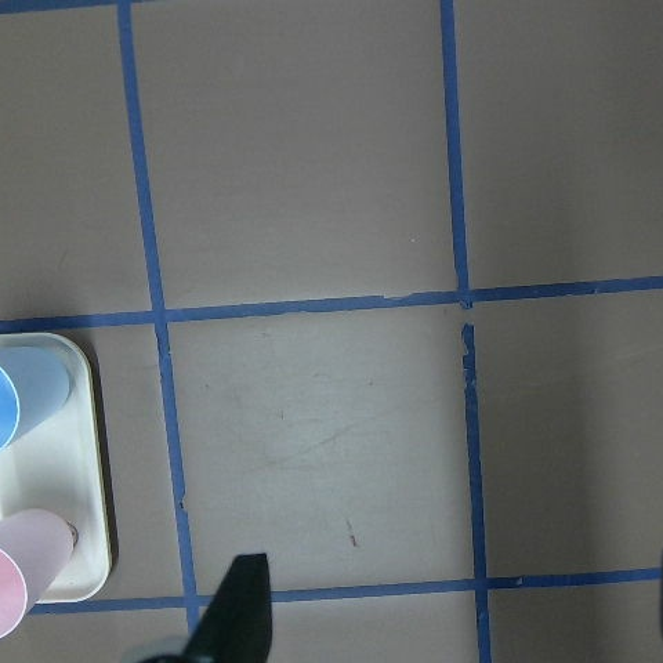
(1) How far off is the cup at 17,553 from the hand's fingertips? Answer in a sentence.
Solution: Distance is 42.2 cm.
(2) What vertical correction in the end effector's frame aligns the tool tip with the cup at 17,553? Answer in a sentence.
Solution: Shift 12.9 cm down.
